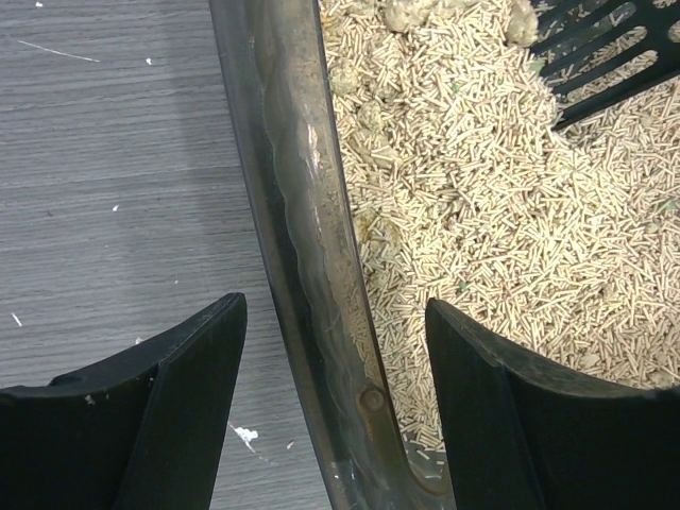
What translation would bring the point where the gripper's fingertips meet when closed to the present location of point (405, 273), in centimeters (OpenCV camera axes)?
(3.2, -0.9, 4.1)

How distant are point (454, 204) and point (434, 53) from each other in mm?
67

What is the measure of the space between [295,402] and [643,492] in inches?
6.76

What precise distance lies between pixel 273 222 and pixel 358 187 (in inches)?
2.54

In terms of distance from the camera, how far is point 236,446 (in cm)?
20.0

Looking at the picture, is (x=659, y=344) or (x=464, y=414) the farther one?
(x=659, y=344)

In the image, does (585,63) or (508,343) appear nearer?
(508,343)

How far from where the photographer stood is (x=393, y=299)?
7.64 inches

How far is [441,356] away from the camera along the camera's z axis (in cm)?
12.3

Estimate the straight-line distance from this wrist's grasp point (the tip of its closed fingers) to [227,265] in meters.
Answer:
0.074

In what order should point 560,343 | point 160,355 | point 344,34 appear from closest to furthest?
1. point 160,355
2. point 344,34
3. point 560,343

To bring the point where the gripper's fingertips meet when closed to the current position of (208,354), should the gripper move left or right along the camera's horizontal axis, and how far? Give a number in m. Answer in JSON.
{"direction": "left", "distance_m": 0.032}

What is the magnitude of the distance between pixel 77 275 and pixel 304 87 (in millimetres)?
152

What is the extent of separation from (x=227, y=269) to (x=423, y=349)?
0.102m

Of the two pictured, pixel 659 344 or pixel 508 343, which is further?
pixel 659 344

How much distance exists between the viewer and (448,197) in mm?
186

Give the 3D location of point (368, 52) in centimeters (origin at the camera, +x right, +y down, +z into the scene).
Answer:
(1.2, -8.9, 17.8)

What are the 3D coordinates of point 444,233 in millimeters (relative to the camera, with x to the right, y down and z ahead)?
(47, -11, 188)

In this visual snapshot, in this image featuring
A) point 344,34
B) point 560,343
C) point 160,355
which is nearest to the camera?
point 160,355

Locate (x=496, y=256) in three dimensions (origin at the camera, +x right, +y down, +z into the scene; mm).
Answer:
(73, 0, 192)

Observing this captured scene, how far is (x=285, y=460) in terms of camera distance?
0.203 metres

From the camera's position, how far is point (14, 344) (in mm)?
191

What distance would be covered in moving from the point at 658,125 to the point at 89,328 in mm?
294

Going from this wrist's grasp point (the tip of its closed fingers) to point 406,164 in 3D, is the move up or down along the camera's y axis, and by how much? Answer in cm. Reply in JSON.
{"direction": "up", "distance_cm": 5.8}

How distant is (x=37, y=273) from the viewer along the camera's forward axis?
192 millimetres

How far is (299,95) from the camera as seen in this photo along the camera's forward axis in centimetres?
11.1

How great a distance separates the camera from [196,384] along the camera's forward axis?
97 mm
